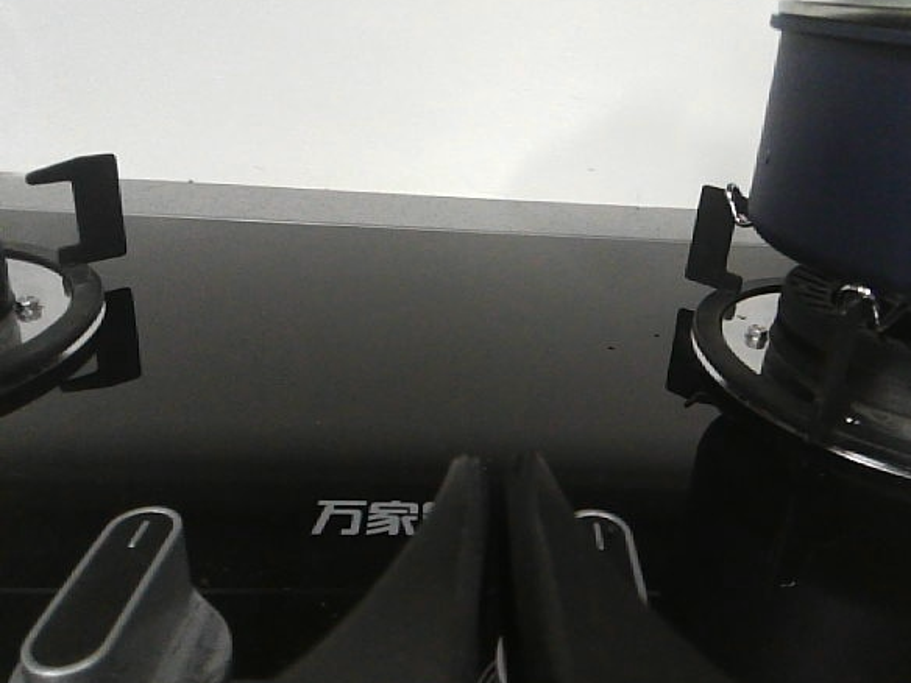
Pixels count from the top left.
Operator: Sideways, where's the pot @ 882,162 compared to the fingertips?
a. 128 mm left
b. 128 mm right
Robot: b.
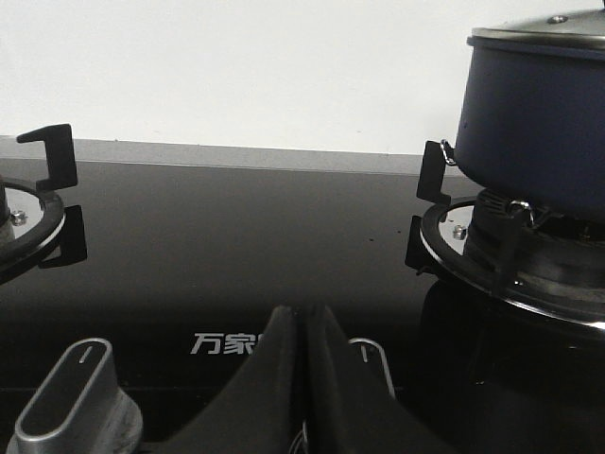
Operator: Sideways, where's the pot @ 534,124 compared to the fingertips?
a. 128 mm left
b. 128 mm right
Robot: b.
